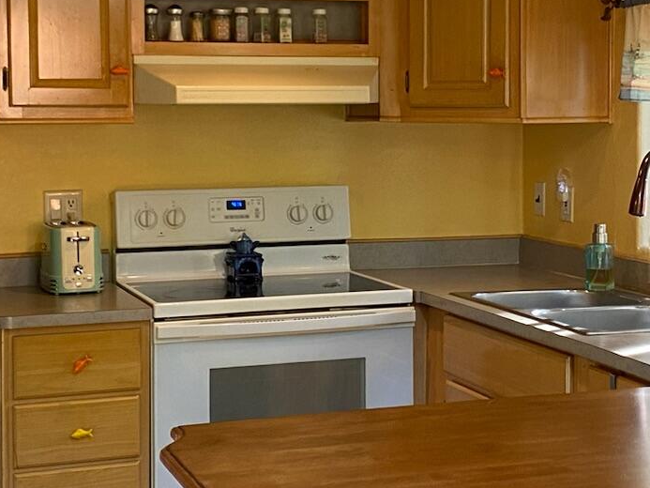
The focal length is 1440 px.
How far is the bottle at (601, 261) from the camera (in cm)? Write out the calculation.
Opposite edges: (599, 222), (599, 292)
Actual span ~ 20.8 cm
Span in the image = 292 - 222 = 70 px
Depth = focal length * actual span / span in the image = 1440 * 20.8 / 70 = 427.9 cm
